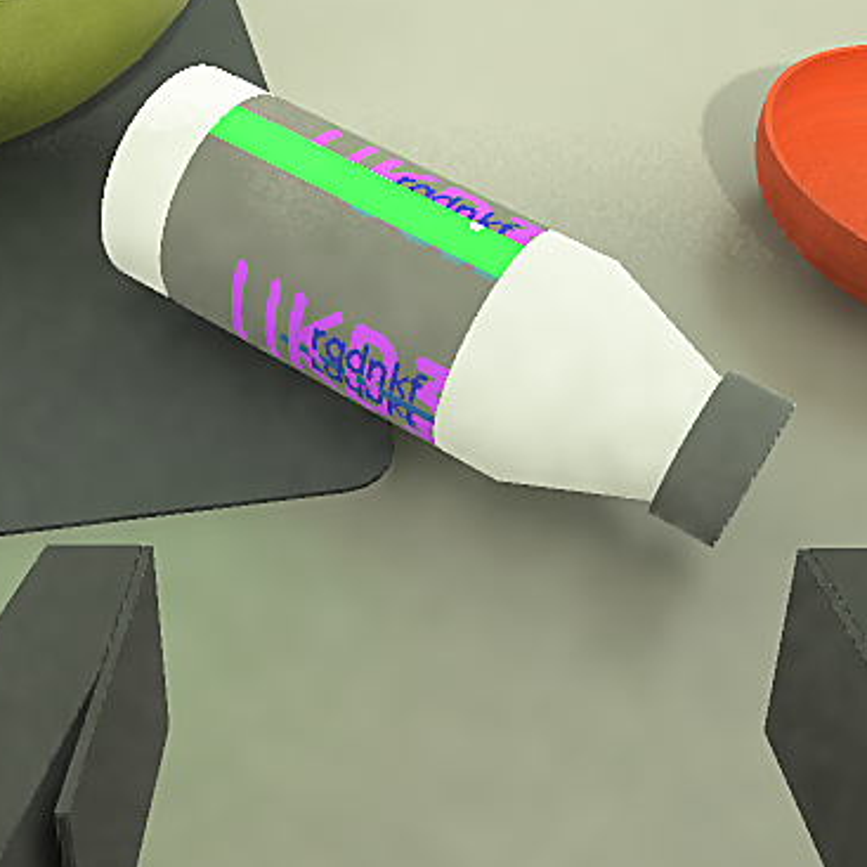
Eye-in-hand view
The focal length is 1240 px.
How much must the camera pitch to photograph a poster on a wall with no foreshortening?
47°

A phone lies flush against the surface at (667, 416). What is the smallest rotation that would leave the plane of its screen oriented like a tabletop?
43°

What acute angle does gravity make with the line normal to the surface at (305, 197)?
28°

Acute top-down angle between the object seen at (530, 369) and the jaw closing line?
33°

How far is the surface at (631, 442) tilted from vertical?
23°

